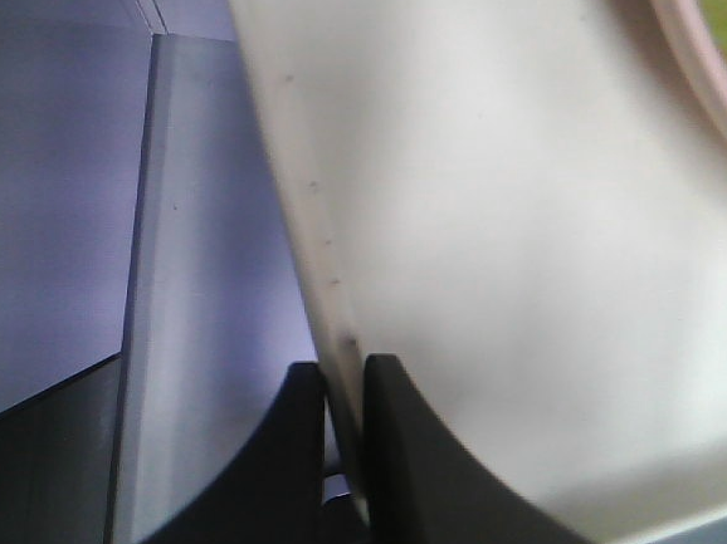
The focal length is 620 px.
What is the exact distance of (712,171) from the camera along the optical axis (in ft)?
0.48

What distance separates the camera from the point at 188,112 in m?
1.03

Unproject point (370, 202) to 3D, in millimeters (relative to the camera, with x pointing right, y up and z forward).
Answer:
(1, 15, 136)

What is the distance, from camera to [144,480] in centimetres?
101.3

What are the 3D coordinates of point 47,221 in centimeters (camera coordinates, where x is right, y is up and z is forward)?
(-48.9, 7.8, 94.8)

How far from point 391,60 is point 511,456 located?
3.57 inches

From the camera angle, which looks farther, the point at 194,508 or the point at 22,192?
the point at 22,192

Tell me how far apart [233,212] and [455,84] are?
0.93 metres

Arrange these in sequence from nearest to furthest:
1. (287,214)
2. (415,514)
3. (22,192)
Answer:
(415,514), (287,214), (22,192)

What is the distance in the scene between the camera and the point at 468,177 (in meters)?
0.14

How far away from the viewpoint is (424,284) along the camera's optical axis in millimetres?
137

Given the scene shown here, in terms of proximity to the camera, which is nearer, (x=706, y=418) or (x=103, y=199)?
(x=706, y=418)

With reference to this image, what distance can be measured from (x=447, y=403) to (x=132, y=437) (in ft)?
3.23

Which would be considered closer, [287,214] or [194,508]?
[194,508]

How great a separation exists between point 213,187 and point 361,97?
3.052 feet

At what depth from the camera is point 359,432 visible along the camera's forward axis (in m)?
0.10

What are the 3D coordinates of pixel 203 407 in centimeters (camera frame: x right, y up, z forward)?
(-26.4, -22.3, 102.7)

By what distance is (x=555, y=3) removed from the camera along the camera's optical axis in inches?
5.65

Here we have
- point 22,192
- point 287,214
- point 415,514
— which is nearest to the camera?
point 415,514

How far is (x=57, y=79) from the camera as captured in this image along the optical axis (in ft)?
3.12

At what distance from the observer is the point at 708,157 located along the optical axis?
147mm

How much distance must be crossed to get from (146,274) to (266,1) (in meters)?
0.93

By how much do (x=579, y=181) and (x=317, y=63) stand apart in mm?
64
